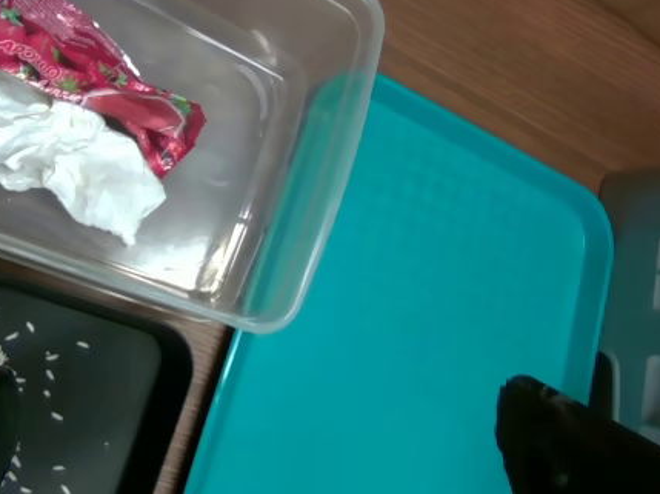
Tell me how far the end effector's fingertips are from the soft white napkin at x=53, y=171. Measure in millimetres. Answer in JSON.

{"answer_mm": 210}

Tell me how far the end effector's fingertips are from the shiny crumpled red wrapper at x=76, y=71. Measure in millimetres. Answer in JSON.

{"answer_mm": 223}

